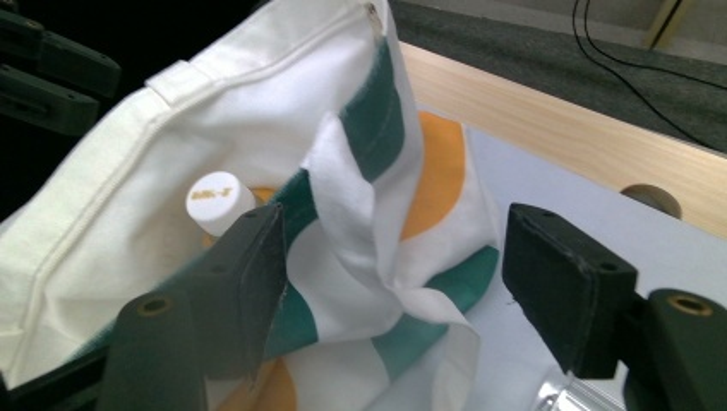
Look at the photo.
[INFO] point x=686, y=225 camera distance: 30 cm.
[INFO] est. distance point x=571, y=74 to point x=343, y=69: 137 cm.
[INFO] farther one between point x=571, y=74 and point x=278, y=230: Point x=571, y=74.
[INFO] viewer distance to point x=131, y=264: 19 cm.
